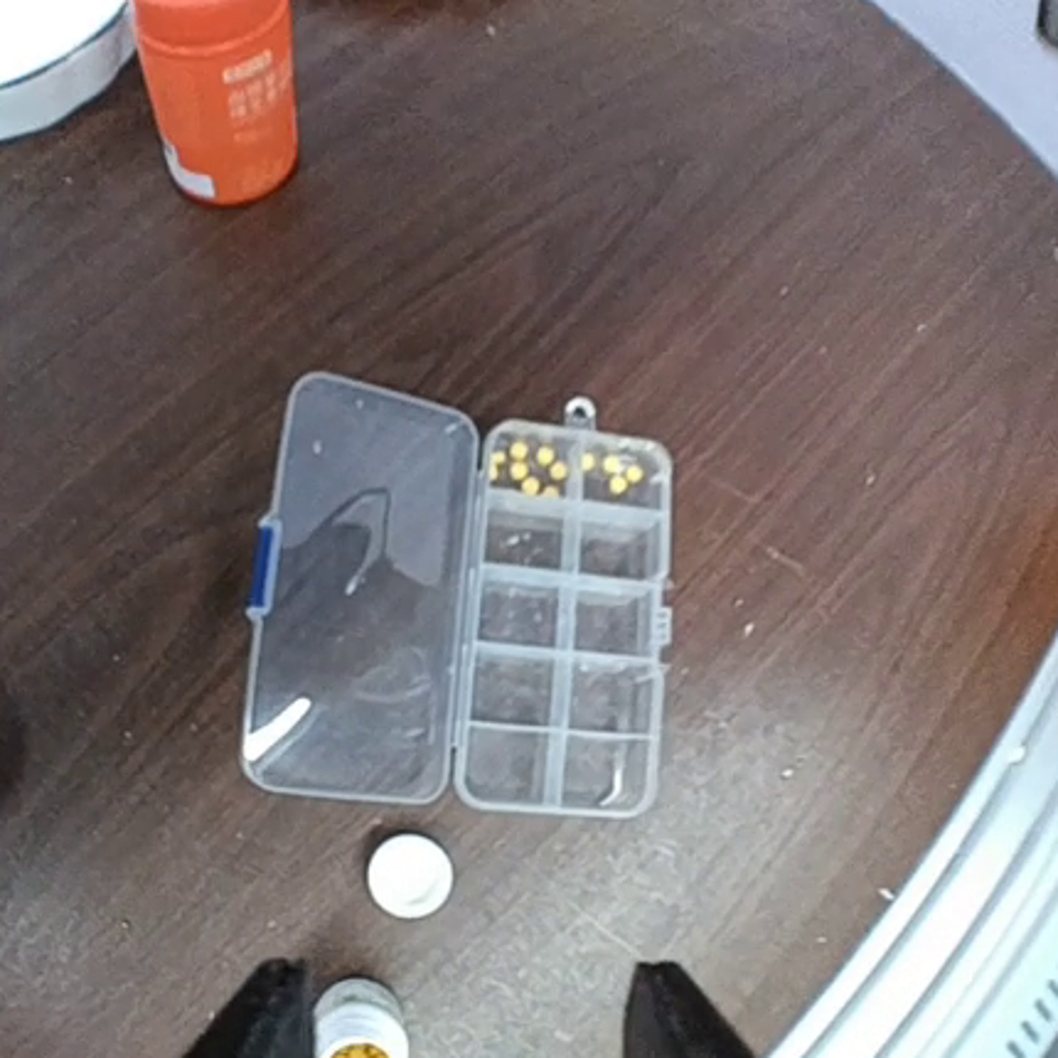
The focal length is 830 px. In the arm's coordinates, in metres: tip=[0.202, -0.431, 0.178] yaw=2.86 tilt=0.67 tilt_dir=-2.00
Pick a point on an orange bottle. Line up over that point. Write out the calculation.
Orange bottle: pixel (212, 18)
Where the gripper would land: (408, 863)
Gap right in the picture ≈ -0.073 m
Gap up in the picture ≈ 0.240 m
Picture right, in the arm's axes = (cos(yaw), sin(yaw)) = (cos(2.86), sin(2.86)) = (-0.961, 0.278)
Picture up, in the arm's axes = (-sin(yaw), cos(yaw)) = (-0.278, -0.961)
Move = gap right × picture right + gap up × picture up = -0.073 × (-0.961, 0.278) + 0.240 × (-0.278, -0.961) = (0.003, -0.251) m
New position = tip + move = (0.202, -0.431) + (0.003, -0.251) = (0.205, -0.682) m
Distance to move = √(0.003² + (-0.251)²) = 0.251 m
Lined up already (within 0.02 m)? 0.251 ≥ 0.02, so no
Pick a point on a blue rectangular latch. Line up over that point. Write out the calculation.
Blue rectangular latch: pixel (262, 586)
Where the gripper would land: (408, 863)
Gap right in the picture ≈ -0.046 m
Gap up in the picture ≈ 0.080 m
Picture right, in the arm's axes = (cos(yaw), sin(yaw)) = (cos(2.86), sin(2.86)) = (-0.961, 0.278)
Picture up, in the arm's axes = (-sin(yaw), cos(yaw)) = (-0.278, -0.961)
Move = gap right × picture right + gap up × picture up = -0.046 × (-0.961, 0.278) + 0.080 × (-0.278, -0.961) = (0.022, -0.090) m
New position = tip + move = (0.202, -0.431) + (0.022, -0.090) = (0.224, -0.521) m
Distance to move = √(0.022² + (-0.090)²) = 0.093 m
Lined up already (within 0.02 m)? 0.093 ≥ 0.02, so no
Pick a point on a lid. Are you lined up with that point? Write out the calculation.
Lid: pixel (360, 562)
Where the gripper would land: (408, 863)
Gap right in the picture ≈ -0.018 m
Gap up in the picture ≈ 0.095 m
Picture right, in the arm's axes = (cos(yaw), sin(yaw)) = (cos(2.86), sin(2.86)) = (-0.961, 0.278)
Picture up, in the arm's axes = (-sin(yaw), cos(yaw)) = (-0.278, -0.961)
Move = gap right × picture right + gap up × picture up = -0.018 × (-0.961, 0.278) + 0.095 × (-0.278, -0.961) = (-0.009, -0.096) m
New position = tip + move = (0.202, -0.431) + (-0.009, -0.096) = (0.193, -0.527) m
Distance to move = √((-0.009)² + (-0.096)²) = 0.096 m
Lined up (within 0.02 m)? 0.096 ≥ 0.02, so no
